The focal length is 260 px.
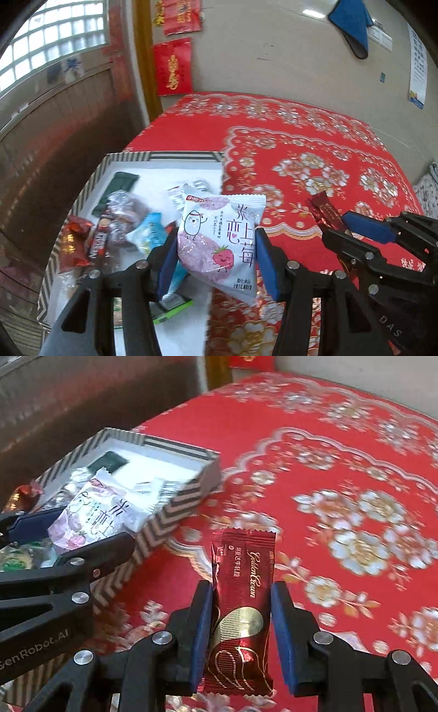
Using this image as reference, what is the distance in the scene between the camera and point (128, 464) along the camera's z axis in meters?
0.346

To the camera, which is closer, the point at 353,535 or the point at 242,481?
the point at 353,535

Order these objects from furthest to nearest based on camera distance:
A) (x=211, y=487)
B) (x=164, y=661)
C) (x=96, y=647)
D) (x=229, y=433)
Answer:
1. (x=229, y=433)
2. (x=211, y=487)
3. (x=96, y=647)
4. (x=164, y=661)

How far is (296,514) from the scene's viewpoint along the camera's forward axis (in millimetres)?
258

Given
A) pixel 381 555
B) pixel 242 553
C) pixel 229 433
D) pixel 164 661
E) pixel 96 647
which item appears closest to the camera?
pixel 164 661

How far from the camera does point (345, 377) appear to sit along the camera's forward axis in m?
0.512

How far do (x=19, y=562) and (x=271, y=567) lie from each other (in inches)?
9.90

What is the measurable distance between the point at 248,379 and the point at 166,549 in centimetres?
51.1

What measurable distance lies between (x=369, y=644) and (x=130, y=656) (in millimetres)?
177

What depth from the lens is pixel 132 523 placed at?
153 mm

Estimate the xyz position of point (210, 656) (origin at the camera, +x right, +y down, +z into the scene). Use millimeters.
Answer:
(-4, 53, 104)

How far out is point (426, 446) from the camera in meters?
0.332

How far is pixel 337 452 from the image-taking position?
32.6cm

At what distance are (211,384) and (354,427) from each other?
1.719ft

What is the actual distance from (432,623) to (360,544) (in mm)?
106

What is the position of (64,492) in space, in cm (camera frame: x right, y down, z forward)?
(-19.2, -4.9, 28.2)

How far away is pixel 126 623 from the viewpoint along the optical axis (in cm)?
19.9

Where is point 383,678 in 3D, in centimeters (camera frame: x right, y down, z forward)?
(4.8, 4.4, 5.8)

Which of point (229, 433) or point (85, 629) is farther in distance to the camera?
point (229, 433)

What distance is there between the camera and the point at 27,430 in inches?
16.99

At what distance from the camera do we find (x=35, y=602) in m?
0.077

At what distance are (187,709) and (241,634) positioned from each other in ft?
0.319

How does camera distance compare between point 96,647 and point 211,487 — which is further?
point 211,487
